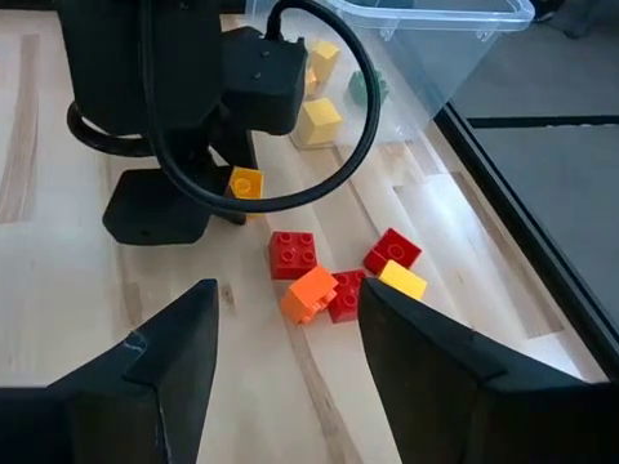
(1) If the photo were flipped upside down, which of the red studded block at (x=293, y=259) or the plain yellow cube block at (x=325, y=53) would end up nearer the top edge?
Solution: the red studded block
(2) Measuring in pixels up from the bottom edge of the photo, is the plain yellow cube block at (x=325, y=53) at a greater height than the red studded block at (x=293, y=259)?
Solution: yes
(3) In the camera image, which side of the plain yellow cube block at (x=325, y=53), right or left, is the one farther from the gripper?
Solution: right
